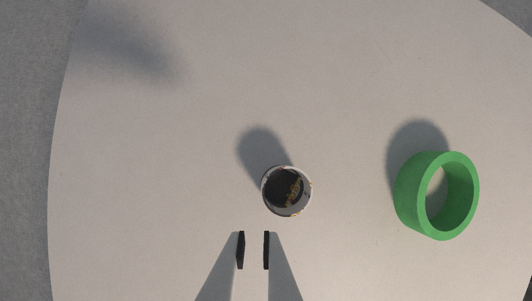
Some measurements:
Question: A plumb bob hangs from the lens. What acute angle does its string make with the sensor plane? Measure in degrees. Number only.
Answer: 85

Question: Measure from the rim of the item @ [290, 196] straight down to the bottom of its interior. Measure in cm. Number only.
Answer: 4.0

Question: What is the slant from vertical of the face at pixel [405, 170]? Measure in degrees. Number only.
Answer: 0

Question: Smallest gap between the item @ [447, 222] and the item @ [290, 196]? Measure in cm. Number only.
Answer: 10.9

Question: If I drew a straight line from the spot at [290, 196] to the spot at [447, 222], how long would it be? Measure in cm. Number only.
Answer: 19.0

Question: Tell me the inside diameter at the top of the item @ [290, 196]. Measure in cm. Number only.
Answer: 4.0

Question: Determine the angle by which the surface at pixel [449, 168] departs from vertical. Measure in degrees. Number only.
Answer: 0

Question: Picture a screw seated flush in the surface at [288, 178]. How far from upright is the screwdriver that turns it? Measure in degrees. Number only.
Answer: 0

